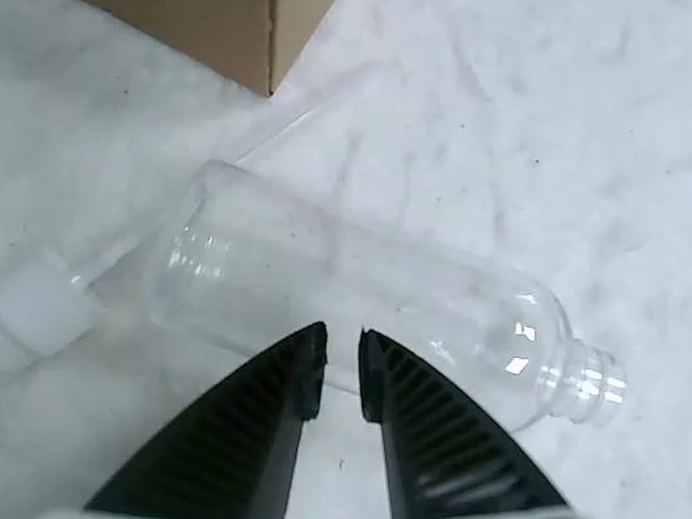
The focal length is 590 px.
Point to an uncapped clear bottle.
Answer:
(361, 286)

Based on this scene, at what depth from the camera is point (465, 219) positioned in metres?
0.185

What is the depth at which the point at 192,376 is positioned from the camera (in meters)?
0.159

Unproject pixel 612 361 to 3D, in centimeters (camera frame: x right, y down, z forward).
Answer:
(8.1, 3.1, 17.7)

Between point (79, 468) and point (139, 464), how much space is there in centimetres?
6.7

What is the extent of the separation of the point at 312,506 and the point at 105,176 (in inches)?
4.20

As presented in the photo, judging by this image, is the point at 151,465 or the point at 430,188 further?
the point at 430,188

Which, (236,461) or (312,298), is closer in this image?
(236,461)

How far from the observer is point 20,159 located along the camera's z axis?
0.548 feet

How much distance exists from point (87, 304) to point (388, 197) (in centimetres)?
9.0

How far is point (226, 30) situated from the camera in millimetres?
164

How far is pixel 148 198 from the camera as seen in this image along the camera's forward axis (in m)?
0.171

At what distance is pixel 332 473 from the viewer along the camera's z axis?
15.6cm

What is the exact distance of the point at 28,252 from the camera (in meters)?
0.161

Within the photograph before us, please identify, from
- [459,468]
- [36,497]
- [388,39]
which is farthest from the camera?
[388,39]

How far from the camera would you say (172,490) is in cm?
8.8

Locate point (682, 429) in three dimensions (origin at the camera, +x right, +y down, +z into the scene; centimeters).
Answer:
(10.2, 5.1, 17.4)
